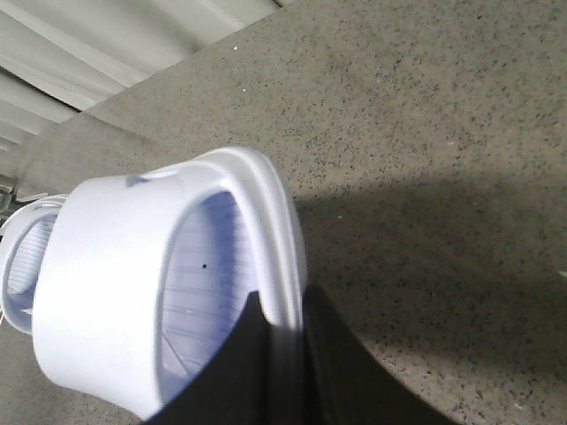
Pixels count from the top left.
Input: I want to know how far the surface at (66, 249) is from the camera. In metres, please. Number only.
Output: 0.139
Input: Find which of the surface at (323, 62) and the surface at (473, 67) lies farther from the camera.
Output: surface at (323, 62)
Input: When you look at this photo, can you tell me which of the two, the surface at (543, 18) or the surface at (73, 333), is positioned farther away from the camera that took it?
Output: surface at (543, 18)
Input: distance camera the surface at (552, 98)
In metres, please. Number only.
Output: 0.252
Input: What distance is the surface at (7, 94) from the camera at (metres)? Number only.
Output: 0.921
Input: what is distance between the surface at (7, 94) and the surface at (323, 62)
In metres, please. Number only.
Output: 0.811
